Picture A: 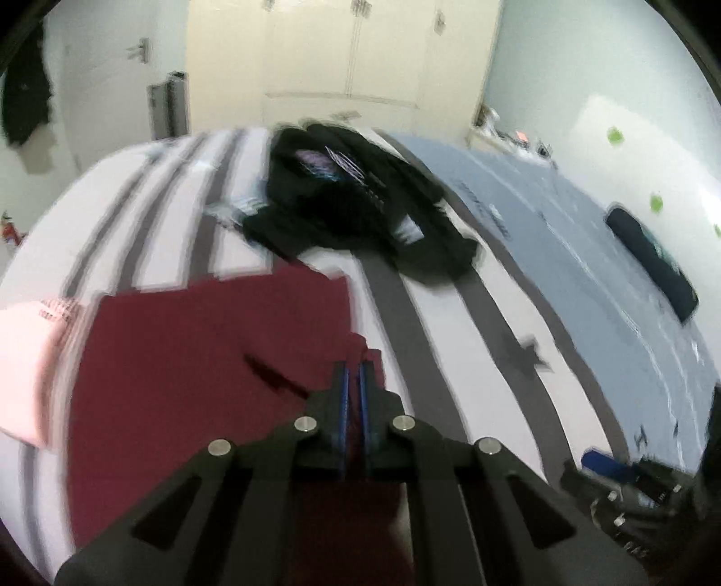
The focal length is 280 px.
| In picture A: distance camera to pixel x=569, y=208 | 581 mm |
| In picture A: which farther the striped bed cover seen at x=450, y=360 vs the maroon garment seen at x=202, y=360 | The striped bed cover |
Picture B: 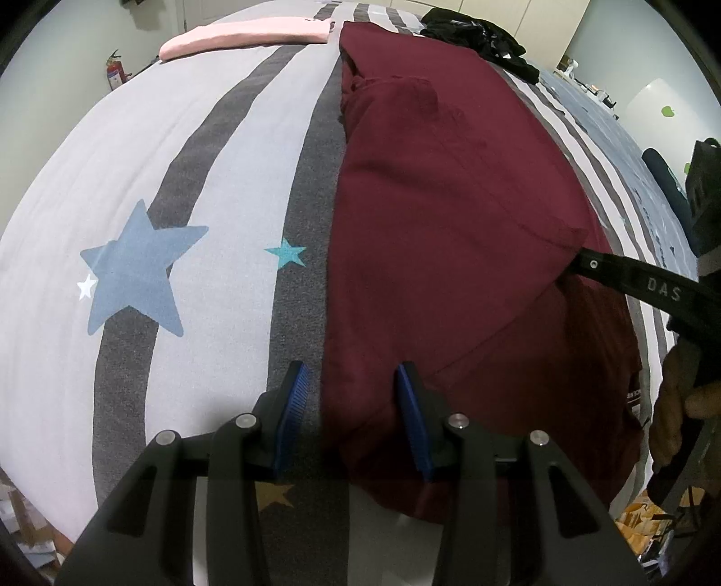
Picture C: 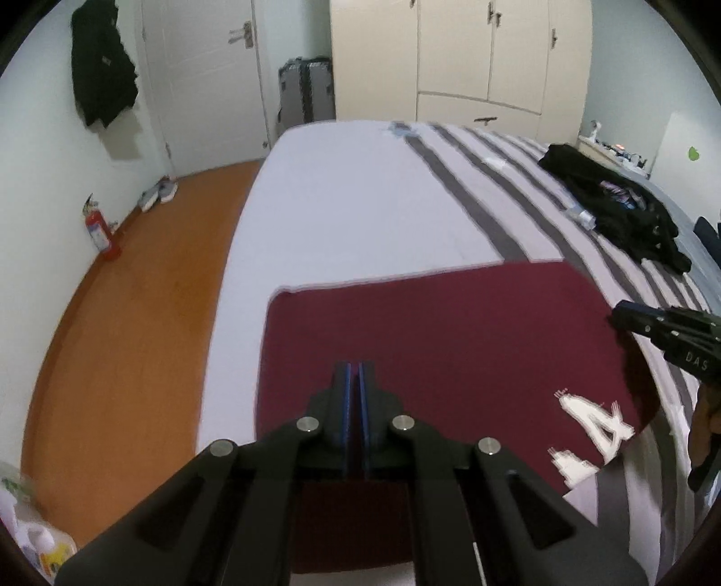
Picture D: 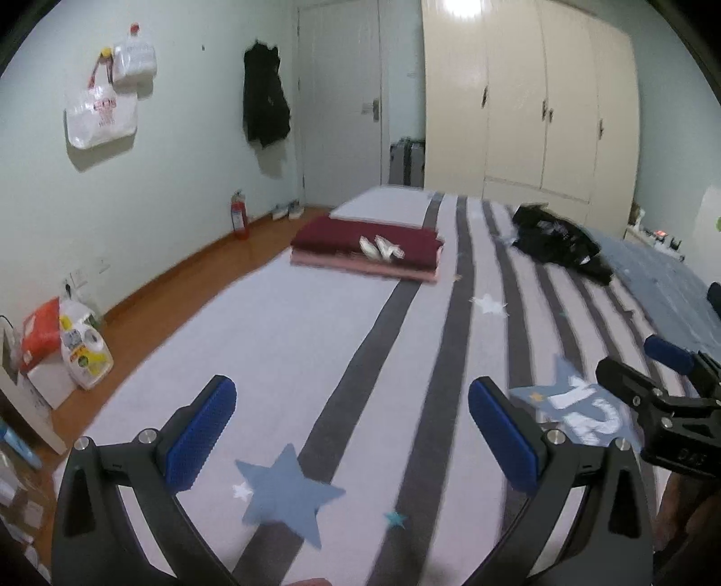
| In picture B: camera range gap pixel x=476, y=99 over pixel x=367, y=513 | 155 mm |
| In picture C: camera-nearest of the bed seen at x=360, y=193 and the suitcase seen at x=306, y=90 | The bed |
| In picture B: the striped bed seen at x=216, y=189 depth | 163 mm |
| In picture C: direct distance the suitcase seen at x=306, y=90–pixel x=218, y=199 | 760 mm |
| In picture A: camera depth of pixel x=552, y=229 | 455 mm |
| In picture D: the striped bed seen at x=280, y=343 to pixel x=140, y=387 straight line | 226 mm |
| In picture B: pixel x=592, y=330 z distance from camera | 130 mm |
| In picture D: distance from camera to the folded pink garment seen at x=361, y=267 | 539 mm |
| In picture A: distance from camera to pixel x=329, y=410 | 85 mm |
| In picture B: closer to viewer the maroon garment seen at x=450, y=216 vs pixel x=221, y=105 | The maroon garment seen at x=450, y=216 |
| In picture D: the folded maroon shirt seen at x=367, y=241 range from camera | 544 mm |
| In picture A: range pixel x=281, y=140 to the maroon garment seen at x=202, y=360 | 399 mm |
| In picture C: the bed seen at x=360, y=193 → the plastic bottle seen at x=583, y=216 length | 411 mm |
